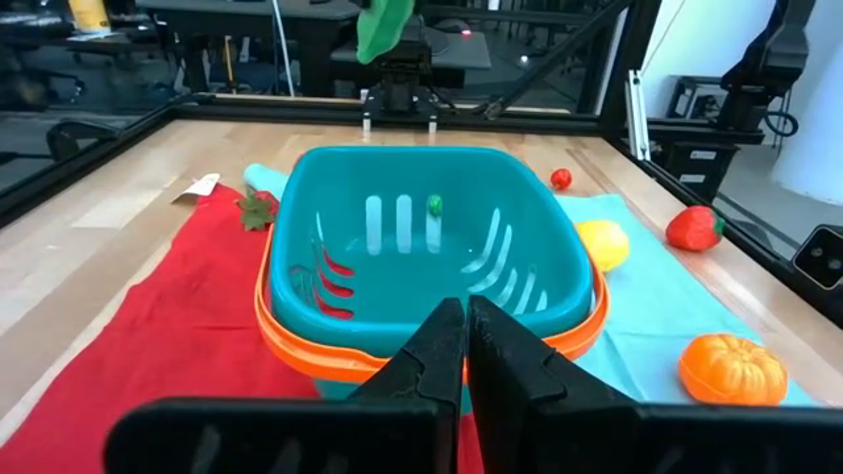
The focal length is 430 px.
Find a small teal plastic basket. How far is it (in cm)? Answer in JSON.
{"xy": [373, 257], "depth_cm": 36.6}
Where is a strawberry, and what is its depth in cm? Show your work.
Location: (694, 228)
Opposite edges: (690, 249), (699, 206)
Size in pixels = √((699 − 690)² + (249 − 206)²) = 44 px
Physical size ≈ 4.2 cm
Distance = focal length × physical size / size in pixels = 430 × 4.2 / 44 = 41.0 cm
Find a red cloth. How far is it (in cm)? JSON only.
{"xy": [179, 346], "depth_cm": 26.6}
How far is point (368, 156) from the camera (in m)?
0.345
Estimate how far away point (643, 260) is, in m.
0.396
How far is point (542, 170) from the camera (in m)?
0.580
